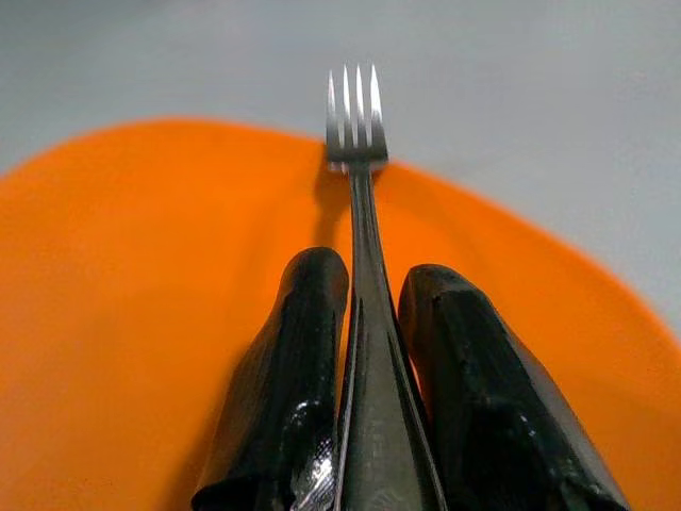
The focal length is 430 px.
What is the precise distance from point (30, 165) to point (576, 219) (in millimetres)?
192

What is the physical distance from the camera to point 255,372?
6.3 centimetres

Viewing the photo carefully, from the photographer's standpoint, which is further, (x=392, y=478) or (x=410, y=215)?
(x=410, y=215)

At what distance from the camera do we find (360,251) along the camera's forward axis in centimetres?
12.0

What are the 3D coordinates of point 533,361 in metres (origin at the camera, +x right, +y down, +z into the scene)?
(0.030, 0.017, 0.065)

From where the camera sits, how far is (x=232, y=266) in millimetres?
143

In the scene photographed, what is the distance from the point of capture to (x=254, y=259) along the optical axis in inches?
5.72

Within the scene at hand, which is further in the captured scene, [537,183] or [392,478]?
[537,183]

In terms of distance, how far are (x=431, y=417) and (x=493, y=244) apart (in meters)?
0.08

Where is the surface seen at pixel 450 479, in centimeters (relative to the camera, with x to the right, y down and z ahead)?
(1.6, 3.3, 6.2)

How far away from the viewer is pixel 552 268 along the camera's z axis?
130 mm

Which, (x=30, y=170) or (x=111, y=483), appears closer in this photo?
(x=111, y=483)

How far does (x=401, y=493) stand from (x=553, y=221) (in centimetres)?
11.2

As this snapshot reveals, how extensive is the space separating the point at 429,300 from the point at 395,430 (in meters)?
0.02

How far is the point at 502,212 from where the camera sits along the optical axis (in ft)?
0.48

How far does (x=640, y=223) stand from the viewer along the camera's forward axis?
5.51 inches

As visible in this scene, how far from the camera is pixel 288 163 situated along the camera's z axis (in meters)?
0.16

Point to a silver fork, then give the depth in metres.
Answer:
(355, 160), 0.158 metres
